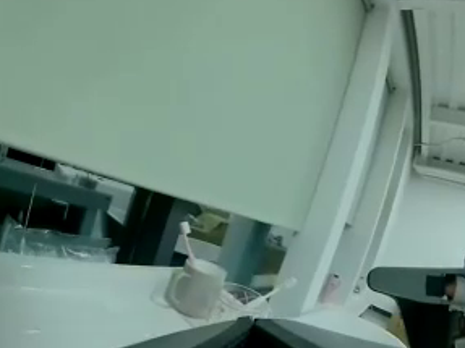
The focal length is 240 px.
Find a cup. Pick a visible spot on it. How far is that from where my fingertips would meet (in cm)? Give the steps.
Where the fingertips would meet: pixel (266, 317), depth ≈ 11.0 cm
Cup: pixel (195, 287), depth ≈ 42.8 cm
Forward = object depth − fingertip depth = 42.8 − 11.0 = 31.8 cm
Right of the fingertips ≈ -10.7 cm
Down from the fingertips ≈ 9.6 cm
Straight-line distance = √(forward² + right² + down²) = √(31.8² + (-10.7)² + 9.6²) = 34.9 cm
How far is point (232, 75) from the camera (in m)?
0.70
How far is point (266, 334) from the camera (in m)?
0.10
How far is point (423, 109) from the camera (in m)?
2.47
